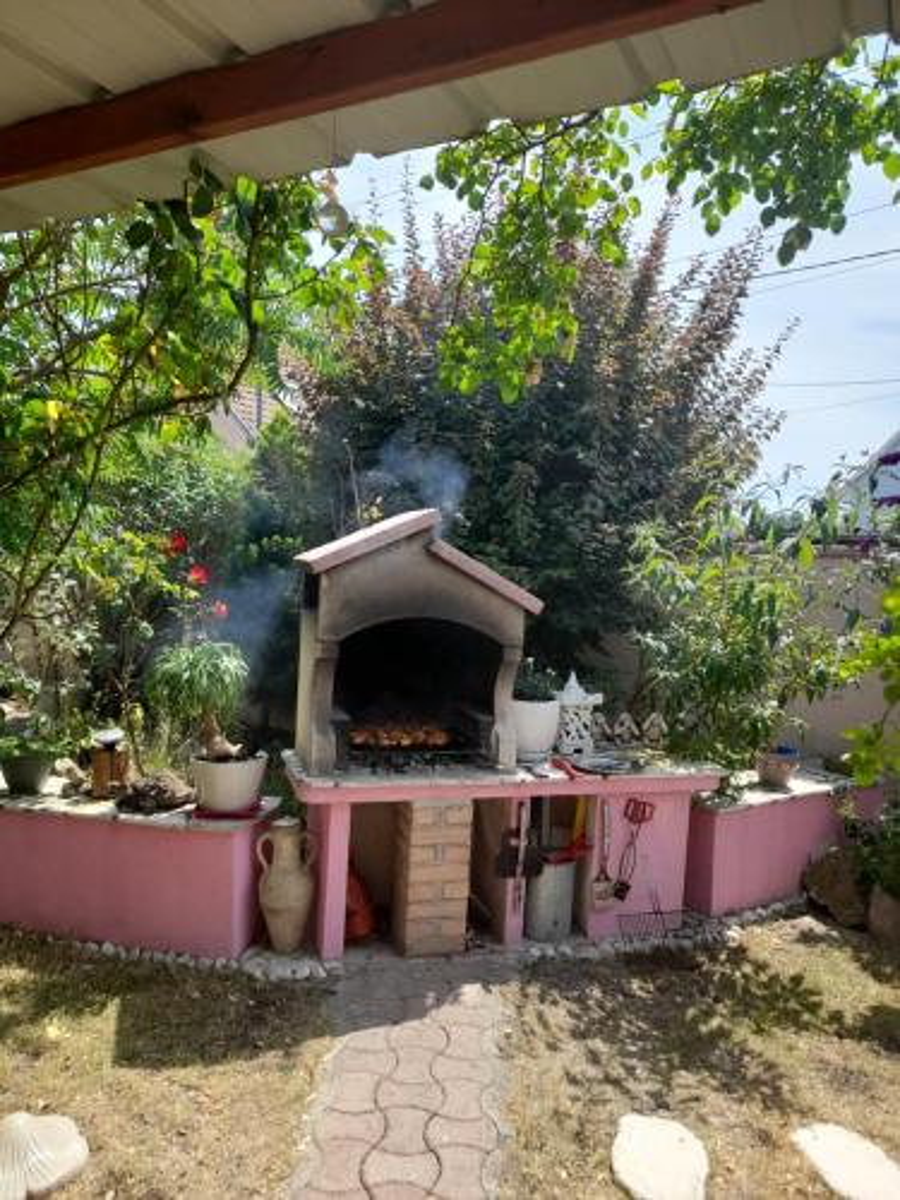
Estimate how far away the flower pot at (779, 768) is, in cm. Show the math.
Opposite edges: (778, 747), (778, 790)
Real size ≈ 29.3 cm
Apparent size = 790 − 747 = 43 px
Focal length ≈ 840 px
Distance = focal length × real size / apparent size = 840 × 29.3 / 43 = 572.4 cm
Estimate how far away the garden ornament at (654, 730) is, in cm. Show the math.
Opposite edges: (655, 711), (655, 749)
Real size ≈ 25.7 cm
Apparent size = 749 − 711 = 38 px
Distance = focal length × real size / apparent size = 840 × 25.7 / 38 = 568.1 cm
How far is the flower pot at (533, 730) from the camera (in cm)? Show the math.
Opposite edges: (535, 700), (535, 761)
Real size ≈ 36.2 cm
Apparent size = 761 − 700 = 61 px
Distance = focal length × real size / apparent size = 840 × 36.2 / 61 = 498.5 cm
